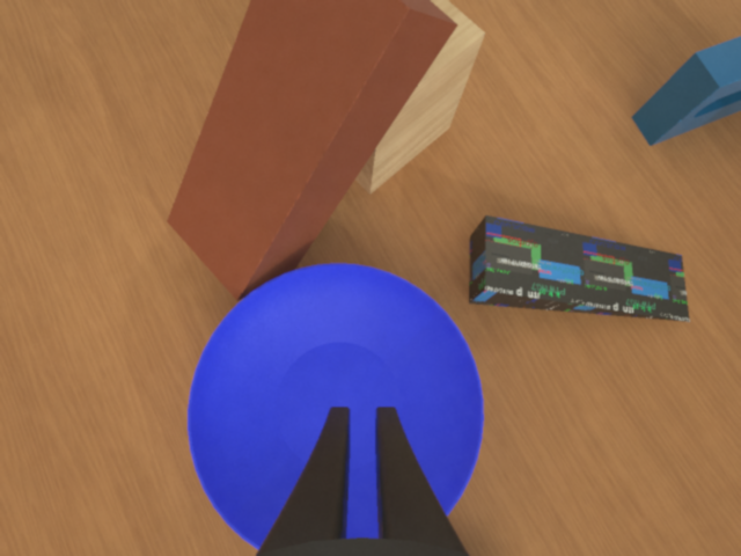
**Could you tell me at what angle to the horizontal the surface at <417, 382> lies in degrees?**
27

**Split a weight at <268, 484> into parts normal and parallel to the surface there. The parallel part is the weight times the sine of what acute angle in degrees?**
32

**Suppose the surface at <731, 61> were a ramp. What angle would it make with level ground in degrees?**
0

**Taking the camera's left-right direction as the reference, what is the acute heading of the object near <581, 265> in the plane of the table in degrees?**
4

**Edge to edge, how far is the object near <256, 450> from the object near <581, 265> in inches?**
1.1

